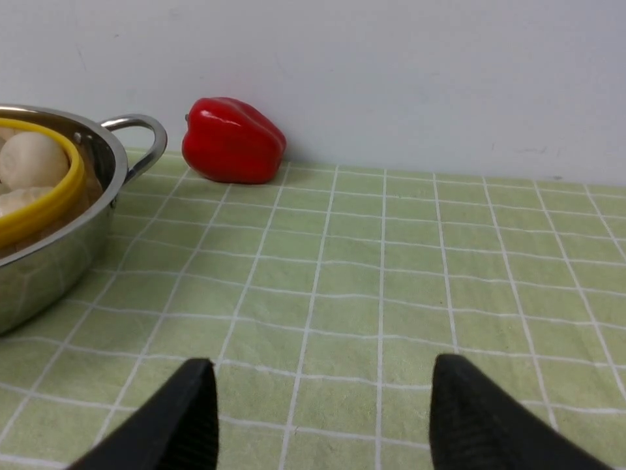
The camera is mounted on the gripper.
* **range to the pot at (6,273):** 301 mm
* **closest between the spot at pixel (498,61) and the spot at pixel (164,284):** The spot at pixel (164,284)
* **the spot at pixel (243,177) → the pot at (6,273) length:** 264 mm
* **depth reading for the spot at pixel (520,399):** 324 mm
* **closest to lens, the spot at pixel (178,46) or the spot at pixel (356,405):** The spot at pixel (356,405)
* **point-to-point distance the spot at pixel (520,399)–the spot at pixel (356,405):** 91 mm
